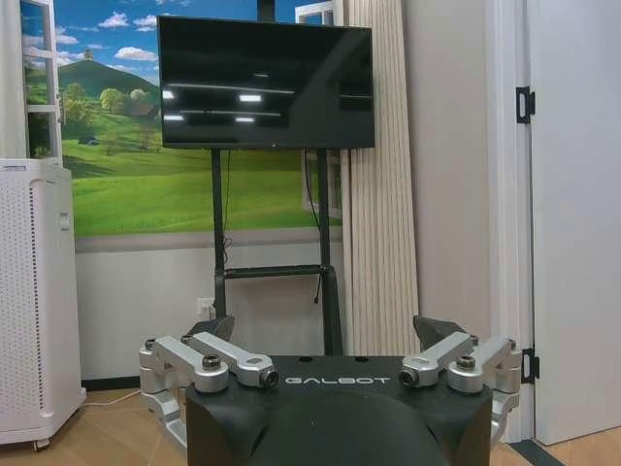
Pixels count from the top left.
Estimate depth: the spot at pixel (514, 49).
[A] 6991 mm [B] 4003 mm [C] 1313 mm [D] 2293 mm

[C] 1313 mm

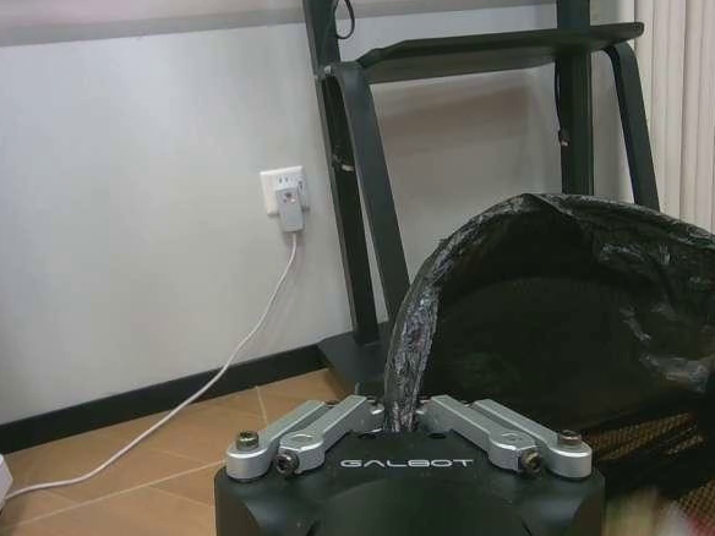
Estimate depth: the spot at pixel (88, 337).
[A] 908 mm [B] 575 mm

[A] 908 mm

